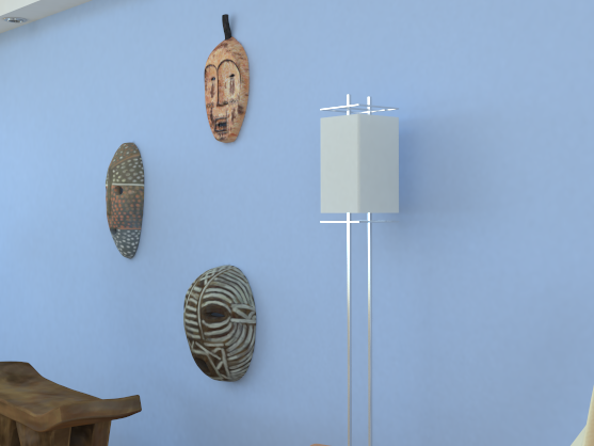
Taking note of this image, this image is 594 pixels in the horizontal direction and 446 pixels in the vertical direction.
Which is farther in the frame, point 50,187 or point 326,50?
point 50,187

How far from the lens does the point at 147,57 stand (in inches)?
168

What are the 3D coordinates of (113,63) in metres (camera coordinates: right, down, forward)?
(-0.88, -0.76, 4.50)

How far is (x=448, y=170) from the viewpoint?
9.56 feet

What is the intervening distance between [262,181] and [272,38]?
1.78 ft

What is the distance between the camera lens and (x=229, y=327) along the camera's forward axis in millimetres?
3621

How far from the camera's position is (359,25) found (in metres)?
3.21

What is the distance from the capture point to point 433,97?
2958mm

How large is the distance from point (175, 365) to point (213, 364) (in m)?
0.49

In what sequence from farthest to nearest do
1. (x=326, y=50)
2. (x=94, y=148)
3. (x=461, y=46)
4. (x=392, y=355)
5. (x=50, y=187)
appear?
(x=50, y=187) > (x=94, y=148) > (x=326, y=50) > (x=392, y=355) > (x=461, y=46)

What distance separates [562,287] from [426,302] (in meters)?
0.51

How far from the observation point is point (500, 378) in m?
2.77

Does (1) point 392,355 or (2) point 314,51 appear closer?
(1) point 392,355

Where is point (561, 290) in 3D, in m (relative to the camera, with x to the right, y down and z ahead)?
(0.73, 0.19, 2.61)

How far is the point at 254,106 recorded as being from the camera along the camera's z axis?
366 centimetres

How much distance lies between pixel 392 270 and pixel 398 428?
51cm

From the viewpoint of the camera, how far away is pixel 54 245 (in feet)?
16.4

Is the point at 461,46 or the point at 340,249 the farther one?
the point at 340,249

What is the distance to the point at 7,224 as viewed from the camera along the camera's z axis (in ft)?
17.9

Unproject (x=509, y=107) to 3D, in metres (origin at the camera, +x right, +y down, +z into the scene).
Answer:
(0.61, -0.34, 2.73)

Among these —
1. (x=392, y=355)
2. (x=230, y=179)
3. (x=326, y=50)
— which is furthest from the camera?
(x=230, y=179)

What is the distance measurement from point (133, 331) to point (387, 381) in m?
1.64

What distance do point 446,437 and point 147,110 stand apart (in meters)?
2.11
